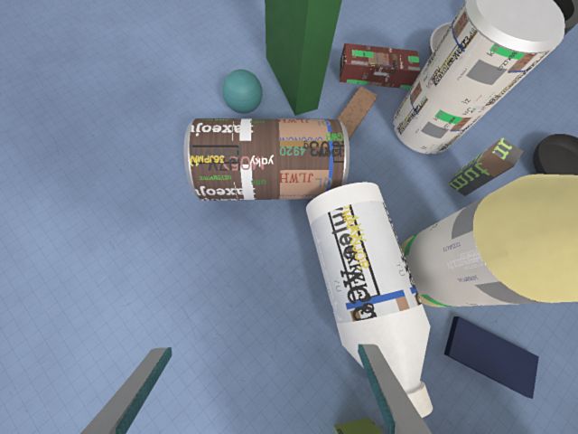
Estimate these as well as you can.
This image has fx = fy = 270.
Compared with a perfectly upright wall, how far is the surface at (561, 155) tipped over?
around 90 degrees
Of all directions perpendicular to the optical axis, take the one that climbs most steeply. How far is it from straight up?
around 70 degrees
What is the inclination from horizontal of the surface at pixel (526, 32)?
around 0 degrees
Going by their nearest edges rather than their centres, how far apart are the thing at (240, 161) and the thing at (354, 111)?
around 0.026m
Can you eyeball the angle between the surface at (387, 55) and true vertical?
around 90 degrees
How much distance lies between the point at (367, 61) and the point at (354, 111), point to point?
around 0.055m
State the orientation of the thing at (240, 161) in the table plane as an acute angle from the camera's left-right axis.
around 3 degrees
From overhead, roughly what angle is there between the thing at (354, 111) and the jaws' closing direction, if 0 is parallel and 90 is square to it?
around 57 degrees
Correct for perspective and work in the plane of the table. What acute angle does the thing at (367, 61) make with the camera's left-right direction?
around 4 degrees
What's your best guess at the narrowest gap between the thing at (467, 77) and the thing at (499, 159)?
around 0.025m
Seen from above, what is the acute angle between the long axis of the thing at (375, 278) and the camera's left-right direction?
around 77 degrees
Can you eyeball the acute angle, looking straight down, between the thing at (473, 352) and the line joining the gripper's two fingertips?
around 28 degrees
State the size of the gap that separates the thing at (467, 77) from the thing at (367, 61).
around 0.022m
